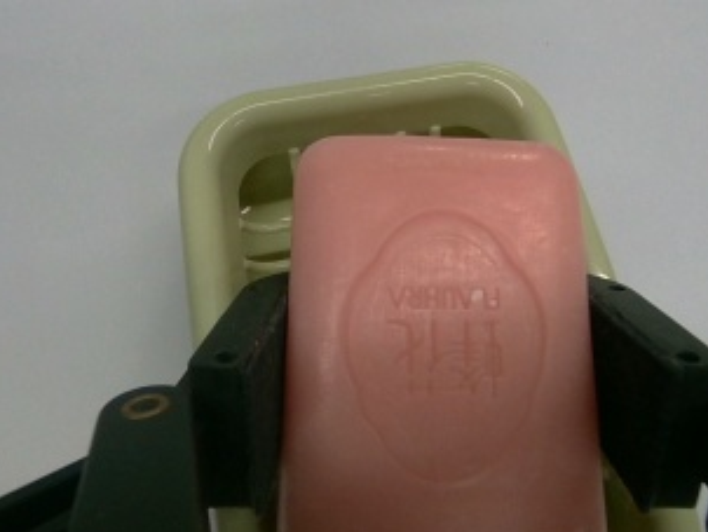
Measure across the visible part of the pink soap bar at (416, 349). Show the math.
True size ≈ 4.5 cm
Opposite edges: (289, 349), (589, 349)
Apparent size = 589 - 289 = 300 px
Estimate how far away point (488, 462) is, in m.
0.07
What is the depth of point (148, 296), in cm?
13.1
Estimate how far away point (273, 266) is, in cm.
11.9
